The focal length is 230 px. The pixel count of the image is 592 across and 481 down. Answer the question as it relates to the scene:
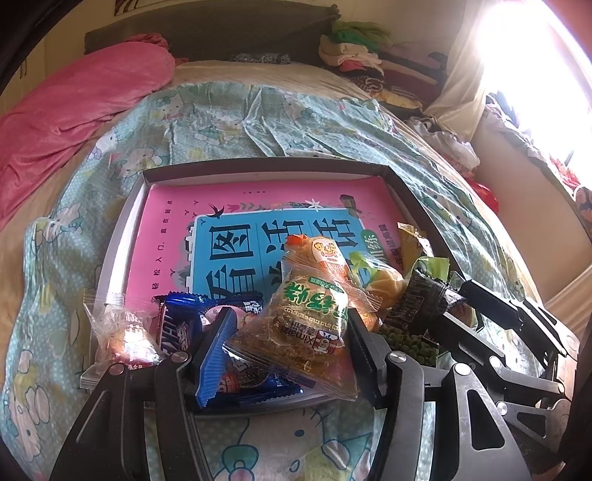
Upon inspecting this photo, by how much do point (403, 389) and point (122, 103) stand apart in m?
0.779

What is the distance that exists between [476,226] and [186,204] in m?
0.396

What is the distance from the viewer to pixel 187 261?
0.586 ft

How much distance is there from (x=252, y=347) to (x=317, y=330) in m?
0.030

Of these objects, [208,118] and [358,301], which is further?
[208,118]

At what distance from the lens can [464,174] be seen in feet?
3.359

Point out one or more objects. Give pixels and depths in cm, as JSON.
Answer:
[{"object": "crispy-rice packet", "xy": [307, 322], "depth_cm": 9.8}, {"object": "tray", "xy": [259, 168], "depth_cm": 24.0}]

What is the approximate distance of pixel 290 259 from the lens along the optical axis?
0.522 feet

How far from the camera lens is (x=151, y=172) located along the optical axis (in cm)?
20.4

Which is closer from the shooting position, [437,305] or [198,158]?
[437,305]

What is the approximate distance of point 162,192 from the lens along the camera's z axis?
21.5 cm

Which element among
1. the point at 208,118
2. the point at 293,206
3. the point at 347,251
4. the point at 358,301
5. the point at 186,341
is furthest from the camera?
the point at 208,118

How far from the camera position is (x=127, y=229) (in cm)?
17.0

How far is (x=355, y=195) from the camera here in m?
0.256

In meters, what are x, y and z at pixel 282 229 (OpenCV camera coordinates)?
(-0.009, -0.022, 0.210)

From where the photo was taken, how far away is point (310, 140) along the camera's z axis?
36.2 centimetres

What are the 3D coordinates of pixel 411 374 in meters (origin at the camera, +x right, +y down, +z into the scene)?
(0.042, 0.043, 0.064)

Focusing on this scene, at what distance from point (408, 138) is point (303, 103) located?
0.937ft
